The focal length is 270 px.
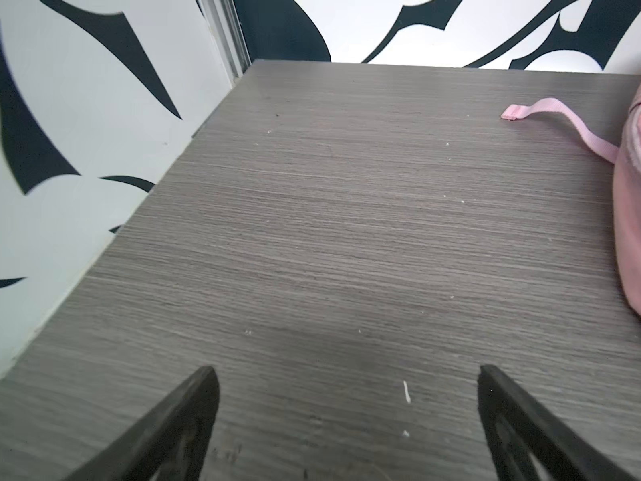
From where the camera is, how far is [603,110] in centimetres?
26.7

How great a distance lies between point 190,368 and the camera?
177 millimetres

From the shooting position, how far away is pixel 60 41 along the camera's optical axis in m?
0.24

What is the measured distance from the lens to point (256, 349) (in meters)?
0.18

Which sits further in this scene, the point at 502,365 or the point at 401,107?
the point at 401,107

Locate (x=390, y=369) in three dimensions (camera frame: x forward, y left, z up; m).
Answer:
(0.159, -0.042, -0.071)

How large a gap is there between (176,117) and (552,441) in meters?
0.42

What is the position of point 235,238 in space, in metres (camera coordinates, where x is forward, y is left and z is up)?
(0.233, 0.070, 0.002)

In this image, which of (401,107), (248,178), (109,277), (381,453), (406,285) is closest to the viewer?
(381,453)

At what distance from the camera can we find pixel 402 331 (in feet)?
0.56

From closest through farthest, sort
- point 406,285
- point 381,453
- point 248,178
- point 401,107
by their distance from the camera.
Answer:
1. point 381,453
2. point 406,285
3. point 248,178
4. point 401,107

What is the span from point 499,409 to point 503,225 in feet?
0.54

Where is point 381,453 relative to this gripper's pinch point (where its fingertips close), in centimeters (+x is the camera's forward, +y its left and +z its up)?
(4.3, -2.4, -5.4)

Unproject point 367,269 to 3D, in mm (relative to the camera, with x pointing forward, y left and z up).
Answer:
(197, -36, -20)

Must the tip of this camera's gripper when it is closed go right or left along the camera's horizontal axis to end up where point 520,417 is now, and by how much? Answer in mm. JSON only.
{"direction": "right", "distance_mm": 47}

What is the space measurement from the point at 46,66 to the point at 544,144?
1.472ft

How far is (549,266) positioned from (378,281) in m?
0.12

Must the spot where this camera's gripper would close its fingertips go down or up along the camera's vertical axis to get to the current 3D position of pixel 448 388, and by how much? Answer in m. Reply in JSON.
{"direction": "down", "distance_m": 0.030}

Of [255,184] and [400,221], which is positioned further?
[255,184]

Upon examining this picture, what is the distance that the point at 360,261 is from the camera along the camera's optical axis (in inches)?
7.96

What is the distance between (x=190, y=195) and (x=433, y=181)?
0.770 ft

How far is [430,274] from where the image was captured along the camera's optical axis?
7.39 inches

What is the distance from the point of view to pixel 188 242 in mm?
240

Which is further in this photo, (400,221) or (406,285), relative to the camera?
(400,221)

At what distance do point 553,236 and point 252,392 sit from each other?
0.23m

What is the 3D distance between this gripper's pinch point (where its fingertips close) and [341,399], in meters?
0.07

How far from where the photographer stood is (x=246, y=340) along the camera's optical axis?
0.18m
